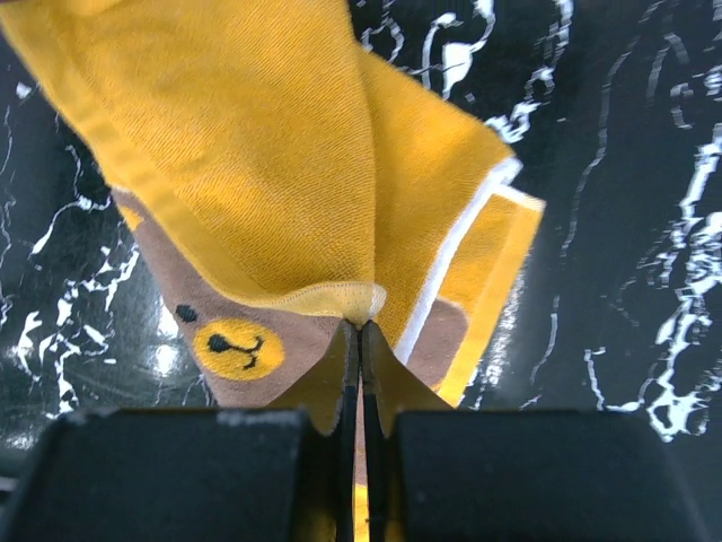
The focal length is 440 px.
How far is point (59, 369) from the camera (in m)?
0.24
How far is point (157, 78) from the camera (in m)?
0.18
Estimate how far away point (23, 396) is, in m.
0.24
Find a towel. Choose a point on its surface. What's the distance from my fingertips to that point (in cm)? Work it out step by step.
Where the fingertips would meet: at (360, 333), depth ≈ 14.9 cm
Towel: at (299, 191), depth ≈ 17.1 cm
Forward = object depth - fingertip depth = 17.1 - 14.9 = 2.2 cm
Right of the fingertips ≈ -2.4 cm
Down from the fingertips ≈ -5.2 cm
Total distance = sqrt(forward^2 + right^2 + down^2) = sqrt(2.2^2 + (-2.4)^2 + (-5.2)^2) = 6.1 cm
